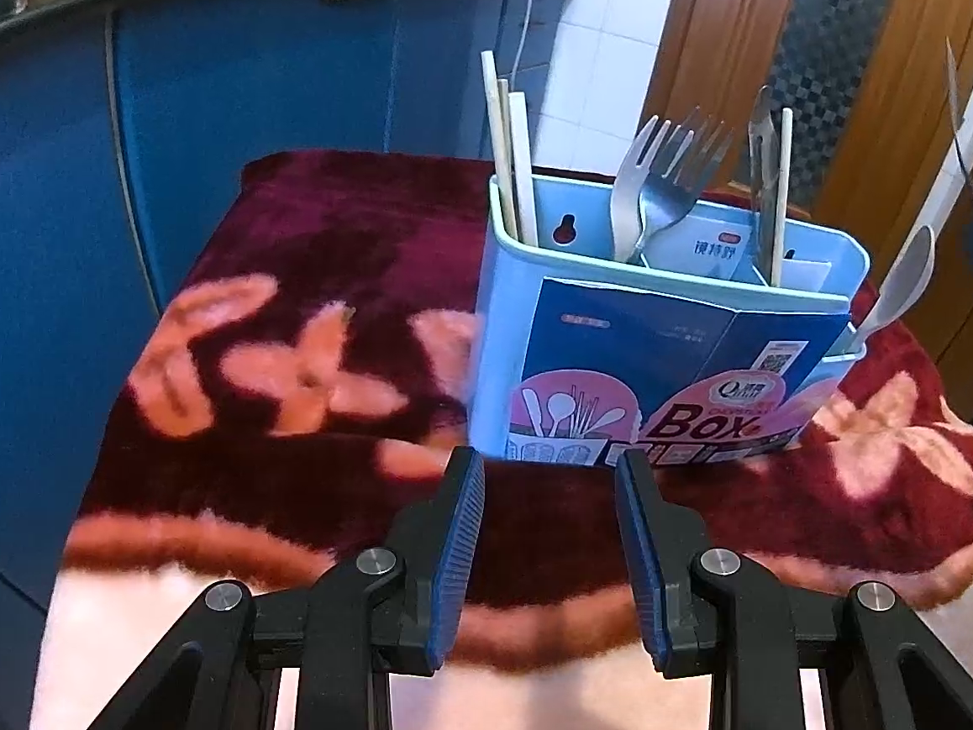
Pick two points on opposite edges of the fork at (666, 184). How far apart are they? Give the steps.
Actual span ≈ 2.3 cm
Edges: (649, 173), (694, 203)
Apparent span = √((694 − 649)² + (203 − 173)²) = 54 px
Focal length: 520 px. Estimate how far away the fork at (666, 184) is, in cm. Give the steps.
Depth = focal length × actual span ÷ apparent span = 520 × 2.3 ÷ 54 = 22.1 cm
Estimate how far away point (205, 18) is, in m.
0.373
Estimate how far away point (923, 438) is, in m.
0.289
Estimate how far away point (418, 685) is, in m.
0.145
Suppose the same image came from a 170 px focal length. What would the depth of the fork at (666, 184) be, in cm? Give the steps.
Depth = focal length × actual span ÷ apparent span = 170 × 2.3 ÷ 54 = 7.2 cm
